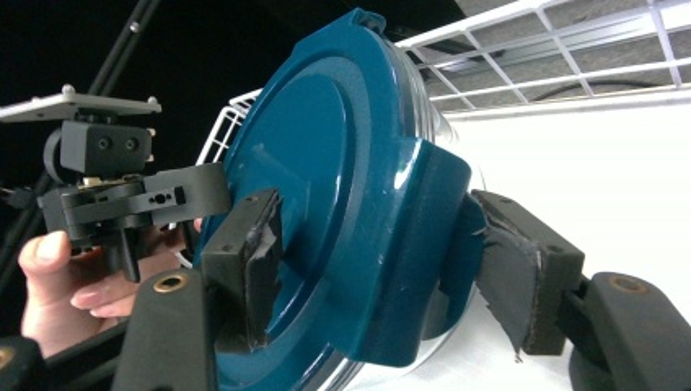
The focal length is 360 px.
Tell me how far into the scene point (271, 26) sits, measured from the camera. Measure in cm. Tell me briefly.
Somewhere near 121.1 cm.
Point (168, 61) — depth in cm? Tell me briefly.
Approximately 103.6 cm.
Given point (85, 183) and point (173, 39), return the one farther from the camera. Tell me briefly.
point (173, 39)
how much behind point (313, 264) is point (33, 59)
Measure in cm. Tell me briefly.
77.3 cm more distance.
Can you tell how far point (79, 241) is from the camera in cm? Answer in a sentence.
It's roughly 18.0 cm from the lens.
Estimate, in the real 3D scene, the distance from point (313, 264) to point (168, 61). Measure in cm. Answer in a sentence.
That's roughly 115.3 cm.
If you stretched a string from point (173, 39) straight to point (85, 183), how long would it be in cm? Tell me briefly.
Looks like 100.2 cm.
